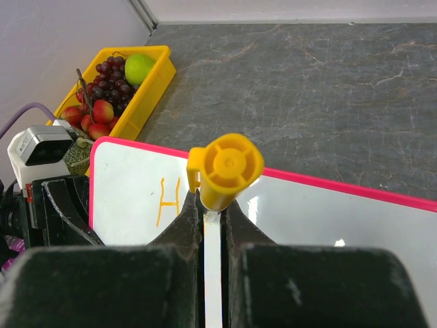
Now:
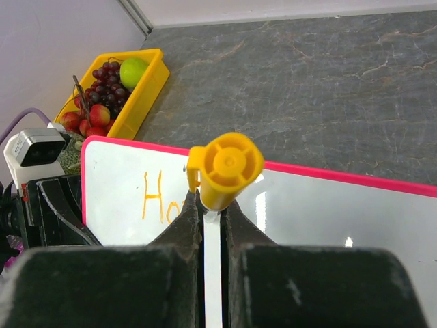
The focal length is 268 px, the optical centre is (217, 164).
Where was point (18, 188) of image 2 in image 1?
[21, 188]
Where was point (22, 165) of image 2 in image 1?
[26, 163]
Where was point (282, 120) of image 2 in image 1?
[293, 126]
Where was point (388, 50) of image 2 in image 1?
[403, 60]
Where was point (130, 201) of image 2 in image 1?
[143, 206]
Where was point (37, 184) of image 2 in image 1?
[43, 184]
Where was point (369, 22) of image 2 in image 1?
[383, 31]
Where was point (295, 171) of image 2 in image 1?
[330, 186]
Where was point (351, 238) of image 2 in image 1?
hidden
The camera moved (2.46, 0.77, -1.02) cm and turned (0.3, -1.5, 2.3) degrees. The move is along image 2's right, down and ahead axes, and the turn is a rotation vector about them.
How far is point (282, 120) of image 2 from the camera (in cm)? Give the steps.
In image 1: (293, 126)
Lens distortion: small
Corrected for the turn = (293, 126) rotated by (-0.3, 1.5, -2.3) degrees = (299, 124)
Disparity in x = 299 - 282 = 17 px
Pixels from centre = 299 - 217 = 82 px
Depth = (focal length * move right - pixels from centre * move ahead) / disparity = (268 * 2.46 - 82 * (-1.02)) / 17 = (659.28 - (-83.64)) / 17 = 742.92 / 17 = 43.7 cm
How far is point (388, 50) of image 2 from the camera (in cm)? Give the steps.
In image 1: (403, 60)
Lens distortion: small
Corrected for the turn = (403, 60) rotated by (-0.3, 1.5, -2.3) degrees = (409, 52)
Disparity in x = 409 - 388 = 21 px
Pixels from centre = 409 - 217 = 192 px
Depth = (focal length * move right - pixels from centre * move ahead) / disparity = (268 * 2.46 - 192 * (-1.02)) / 21 = (659.28 - (-195.84)) / 21 = 855.12 / 21 = 40.7 cm
